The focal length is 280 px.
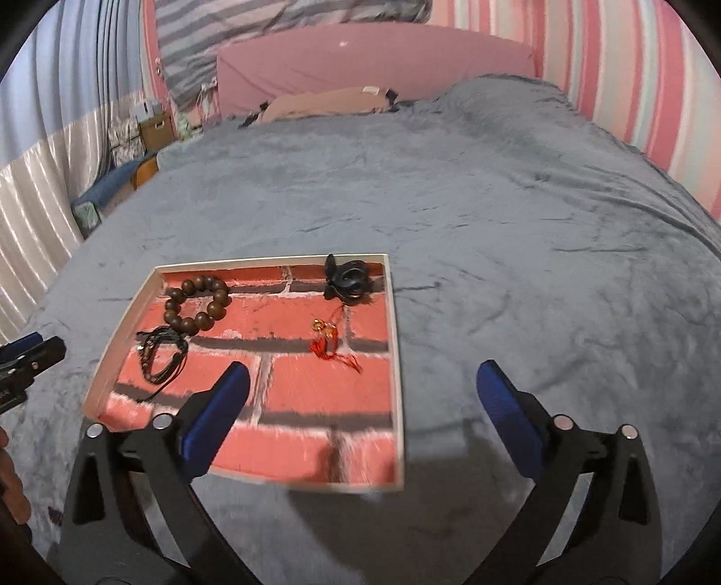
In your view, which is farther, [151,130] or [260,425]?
[151,130]

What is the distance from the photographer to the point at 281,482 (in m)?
0.15

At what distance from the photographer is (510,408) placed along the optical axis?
0.258 feet

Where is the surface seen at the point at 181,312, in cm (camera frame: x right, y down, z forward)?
(-23.0, 3.3, 30.4)

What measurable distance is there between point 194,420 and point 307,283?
26.8cm

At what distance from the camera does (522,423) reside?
6.9 cm

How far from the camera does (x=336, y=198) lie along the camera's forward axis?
48.1 centimetres

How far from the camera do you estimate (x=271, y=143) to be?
0.81m

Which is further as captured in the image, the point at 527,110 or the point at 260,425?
the point at 527,110

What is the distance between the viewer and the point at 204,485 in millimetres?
161

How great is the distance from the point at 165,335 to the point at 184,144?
1682mm

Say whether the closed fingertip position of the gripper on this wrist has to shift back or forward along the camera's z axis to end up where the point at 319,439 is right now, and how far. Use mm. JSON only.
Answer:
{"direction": "forward", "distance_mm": 71}

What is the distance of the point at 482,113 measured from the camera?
0.85m

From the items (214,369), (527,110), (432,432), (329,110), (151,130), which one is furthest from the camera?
(151,130)

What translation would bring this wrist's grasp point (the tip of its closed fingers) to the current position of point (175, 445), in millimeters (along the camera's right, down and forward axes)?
(-55, 10, -72)

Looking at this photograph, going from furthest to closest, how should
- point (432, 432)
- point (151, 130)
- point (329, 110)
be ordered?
1. point (151, 130)
2. point (329, 110)
3. point (432, 432)

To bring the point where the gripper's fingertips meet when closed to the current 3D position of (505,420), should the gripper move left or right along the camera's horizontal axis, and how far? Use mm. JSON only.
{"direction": "right", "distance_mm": 50}

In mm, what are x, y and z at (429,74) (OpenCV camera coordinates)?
(388, -1200, 1199)

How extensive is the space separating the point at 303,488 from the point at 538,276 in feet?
1.16

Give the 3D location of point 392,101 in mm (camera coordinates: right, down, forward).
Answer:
(176, -1012, 1278)

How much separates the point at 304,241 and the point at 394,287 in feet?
0.50

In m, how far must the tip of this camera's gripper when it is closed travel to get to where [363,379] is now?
0.12

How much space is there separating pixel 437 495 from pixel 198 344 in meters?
0.28

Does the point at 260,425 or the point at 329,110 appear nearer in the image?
the point at 260,425

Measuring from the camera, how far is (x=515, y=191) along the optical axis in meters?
0.49

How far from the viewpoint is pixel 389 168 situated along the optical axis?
581 mm

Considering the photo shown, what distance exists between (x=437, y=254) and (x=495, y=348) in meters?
0.16
